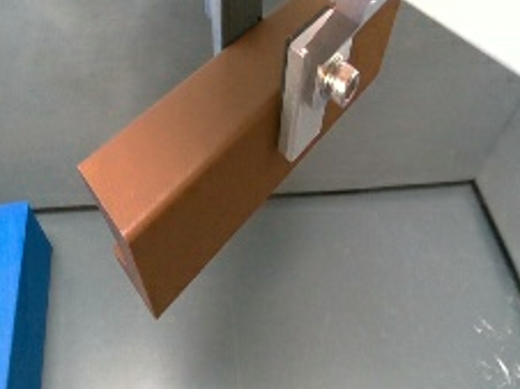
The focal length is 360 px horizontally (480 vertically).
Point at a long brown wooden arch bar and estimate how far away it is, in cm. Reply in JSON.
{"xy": [173, 185], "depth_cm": 11.4}
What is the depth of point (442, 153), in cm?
34.4
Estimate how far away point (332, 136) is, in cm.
32.7
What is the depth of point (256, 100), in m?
0.135
